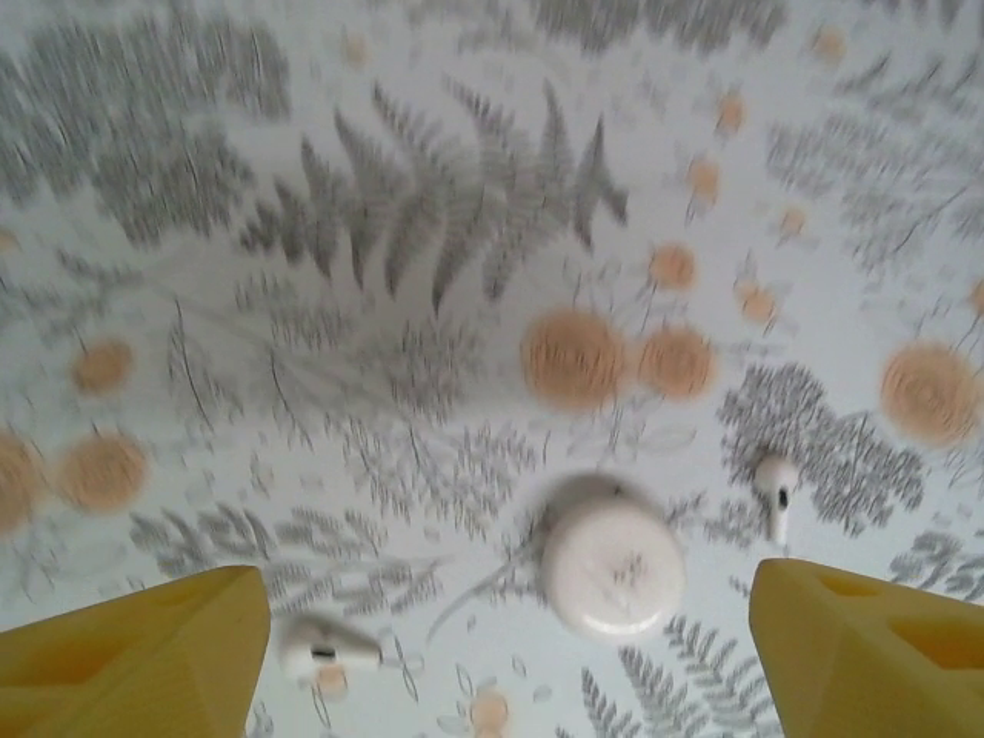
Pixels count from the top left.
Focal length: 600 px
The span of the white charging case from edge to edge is 4.8 centimetres.
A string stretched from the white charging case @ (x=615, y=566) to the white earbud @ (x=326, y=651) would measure 10.0 centimetres.
